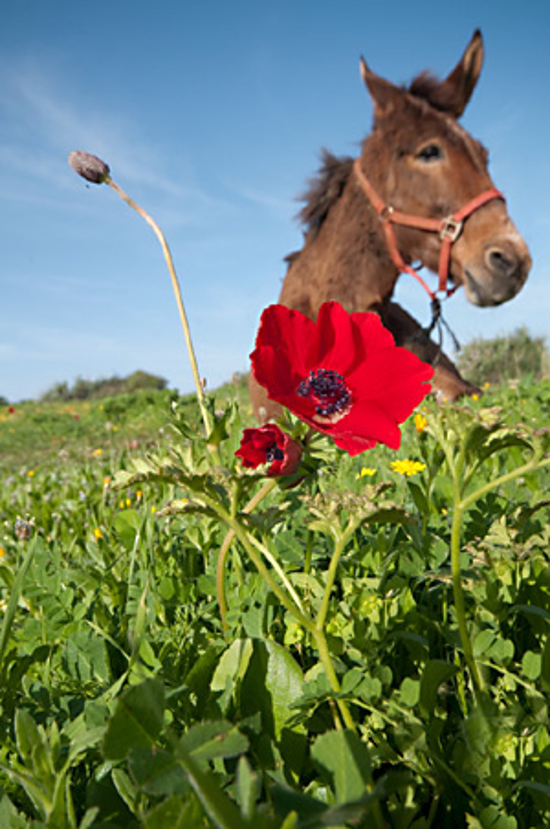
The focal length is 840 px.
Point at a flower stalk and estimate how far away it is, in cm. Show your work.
Pixel: (101, 176)
Edges: (90, 154), (215, 455)
Size in the image = √((215 - 90)² + (455 - 154)²) = 326 px
True size ≈ 12.1 cm
Distance = focal length · true size / size in the image = 840 · 12.1 / 326 = 31.2 cm
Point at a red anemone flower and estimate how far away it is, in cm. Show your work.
Pixel: (340, 375)
Edges: (259, 331), (411, 411)
Size in the image = √((411 - 259)² + (411 - 331)²) = 172 px
True size ≈ 6.2 cm
Distance = focal length · true size / size in the image = 840 · 6.2 / 172 = 30.3 cm
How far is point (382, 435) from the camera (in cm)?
29.8
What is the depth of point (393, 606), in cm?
32.8
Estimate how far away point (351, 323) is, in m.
0.305
